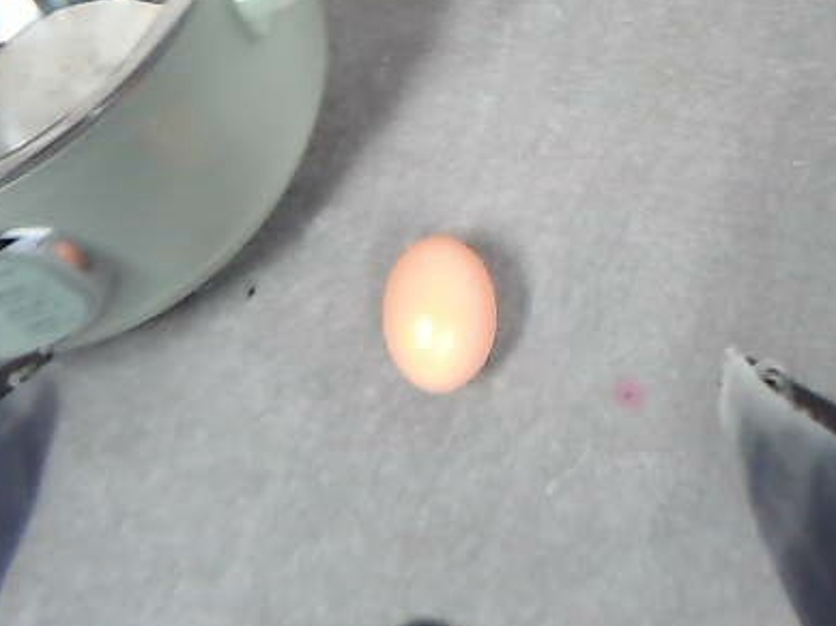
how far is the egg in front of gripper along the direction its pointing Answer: Looks like 19.5 centimetres.
